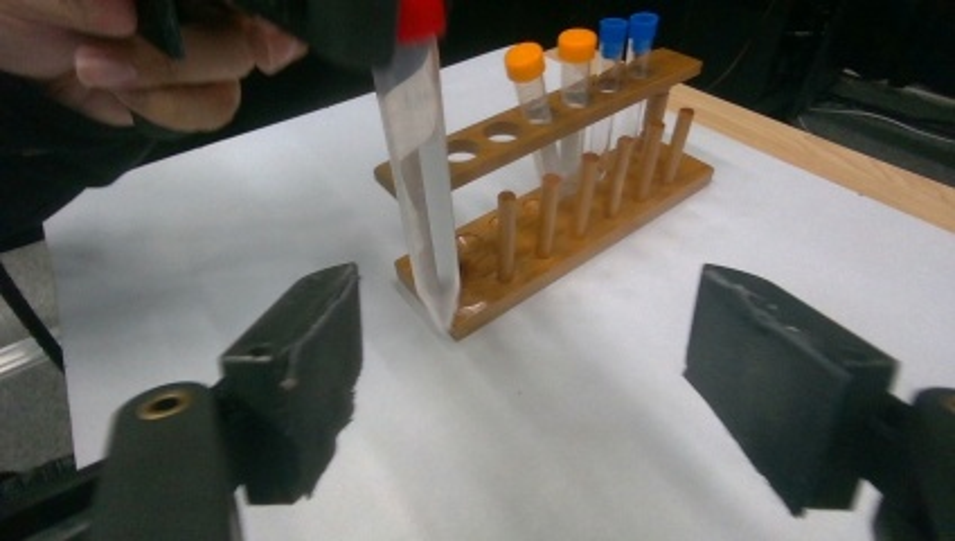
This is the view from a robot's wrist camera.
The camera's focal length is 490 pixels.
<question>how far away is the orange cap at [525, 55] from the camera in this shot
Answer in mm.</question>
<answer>255 millimeters</answer>
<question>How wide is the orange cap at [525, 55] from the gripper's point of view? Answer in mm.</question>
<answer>20 millimeters</answer>
